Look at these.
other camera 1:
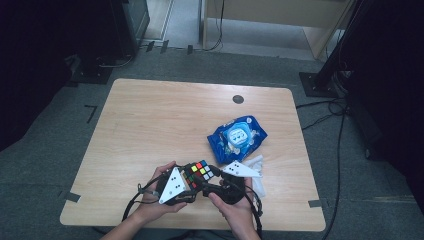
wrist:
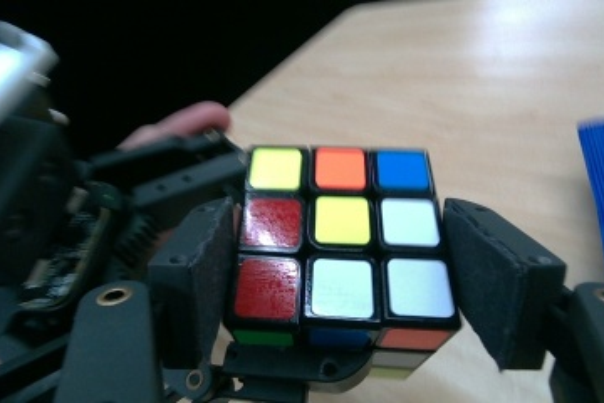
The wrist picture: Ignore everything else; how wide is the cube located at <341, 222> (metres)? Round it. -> Somewhere near 0.05 m.
